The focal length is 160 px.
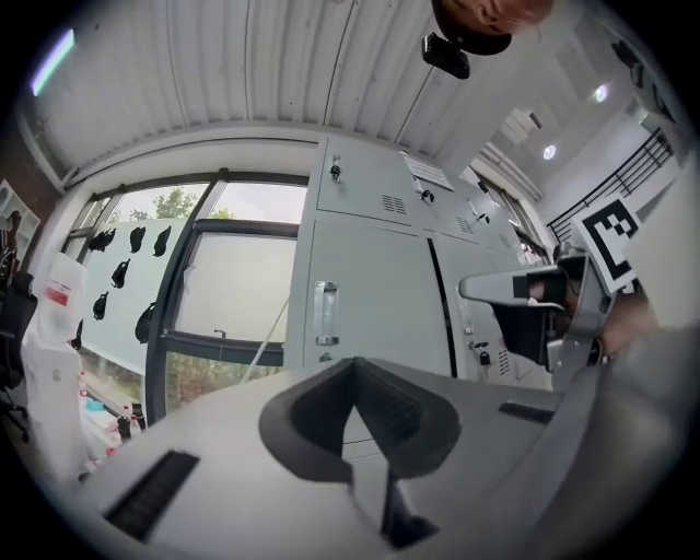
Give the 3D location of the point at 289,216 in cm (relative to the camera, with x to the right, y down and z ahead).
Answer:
(-49.5, -51.3, 125.2)

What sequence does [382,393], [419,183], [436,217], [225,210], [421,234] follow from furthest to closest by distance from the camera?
[225,210] → [419,183] → [436,217] → [421,234] → [382,393]

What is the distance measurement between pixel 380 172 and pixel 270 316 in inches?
36.51

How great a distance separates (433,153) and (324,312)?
207.1cm

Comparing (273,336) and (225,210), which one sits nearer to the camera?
(273,336)

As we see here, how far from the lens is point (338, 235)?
13.58 inches

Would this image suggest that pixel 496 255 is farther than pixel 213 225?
No

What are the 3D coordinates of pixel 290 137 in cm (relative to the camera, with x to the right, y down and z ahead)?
(-51.1, -121.4, 110.9)

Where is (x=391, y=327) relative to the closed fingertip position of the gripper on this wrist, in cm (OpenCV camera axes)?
(6.7, 3.7, 18.4)

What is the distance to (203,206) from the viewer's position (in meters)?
1.002

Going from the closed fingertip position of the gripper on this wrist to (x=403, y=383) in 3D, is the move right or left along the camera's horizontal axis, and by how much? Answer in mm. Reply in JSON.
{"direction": "right", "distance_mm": 18}

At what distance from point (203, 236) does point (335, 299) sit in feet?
4.318

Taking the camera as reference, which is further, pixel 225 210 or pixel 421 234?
pixel 225 210

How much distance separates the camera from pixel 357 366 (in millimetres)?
99

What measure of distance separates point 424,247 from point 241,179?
1.707 m

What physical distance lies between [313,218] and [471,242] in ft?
1.657

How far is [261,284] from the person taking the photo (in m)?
0.978

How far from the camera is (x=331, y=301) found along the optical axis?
0.285m

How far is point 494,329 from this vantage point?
1.144ft

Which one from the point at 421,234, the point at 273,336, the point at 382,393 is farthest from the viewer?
the point at 273,336

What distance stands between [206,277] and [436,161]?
235.6 centimetres

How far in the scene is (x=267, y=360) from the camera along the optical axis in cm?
79.1

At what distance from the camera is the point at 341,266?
31.8 cm

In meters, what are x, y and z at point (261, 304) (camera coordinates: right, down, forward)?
(-0.540, 0.158, 0.935)

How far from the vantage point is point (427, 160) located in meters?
1.427

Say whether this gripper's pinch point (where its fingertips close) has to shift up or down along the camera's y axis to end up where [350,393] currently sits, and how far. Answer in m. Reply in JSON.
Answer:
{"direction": "down", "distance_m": 0.023}

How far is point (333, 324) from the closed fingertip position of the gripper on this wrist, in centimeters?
16.6
